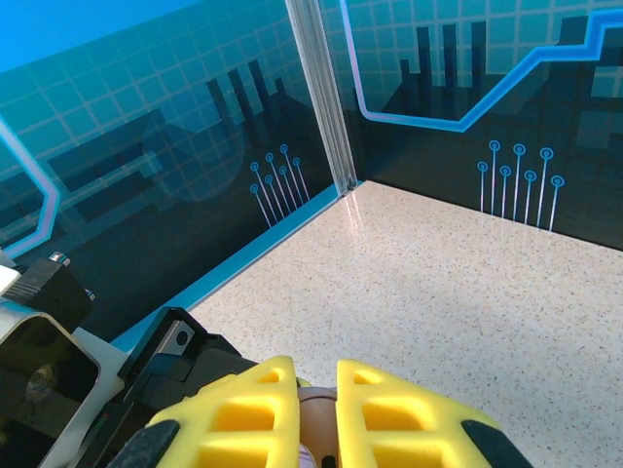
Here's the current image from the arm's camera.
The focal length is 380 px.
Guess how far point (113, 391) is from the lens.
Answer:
Point (113, 391) sits about 0.141 meters away.
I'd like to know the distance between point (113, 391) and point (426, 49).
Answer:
About 0.597 meters apart.
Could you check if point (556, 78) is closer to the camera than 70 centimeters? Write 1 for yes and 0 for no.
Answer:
1
